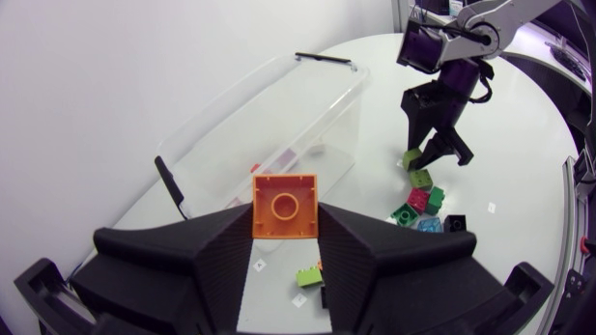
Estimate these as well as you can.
Between point 135,100 and the container near 226,118, the more distant from the lens is point 135,100.
Between the orange brick near 285,205 and point 173,154, the nearer to the camera turns out to be the orange brick near 285,205.
Point 194,223 lies at roughly 6.4 cm from the camera.
Measured from the camera, point 299,193 sits behind point 147,265 by 7.2 cm.
The segment joining the orange brick near 285,205 and the container near 226,118 has a length of 26.5 cm.
